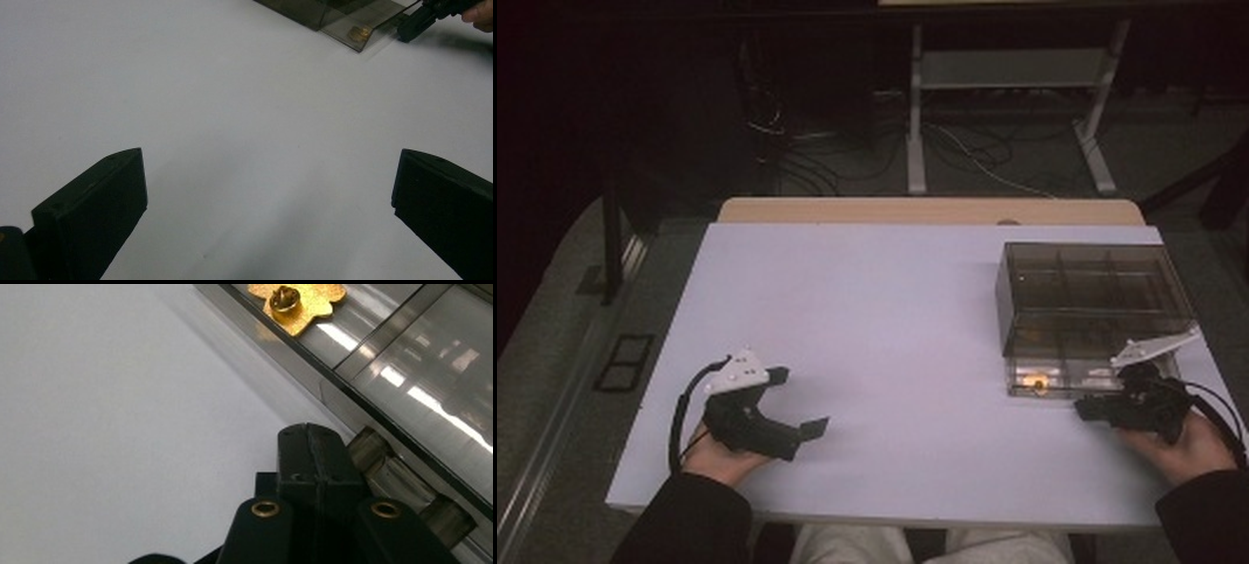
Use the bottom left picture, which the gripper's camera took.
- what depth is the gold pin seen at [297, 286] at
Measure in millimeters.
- 131 millimeters.
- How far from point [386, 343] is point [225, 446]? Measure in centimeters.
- 6.6 centimeters.
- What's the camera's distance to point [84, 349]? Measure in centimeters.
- 15.6 centimeters.
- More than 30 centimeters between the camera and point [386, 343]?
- No.
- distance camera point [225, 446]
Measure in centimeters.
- 12.3 centimeters.
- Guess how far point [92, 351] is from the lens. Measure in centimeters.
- 15.4 centimeters.
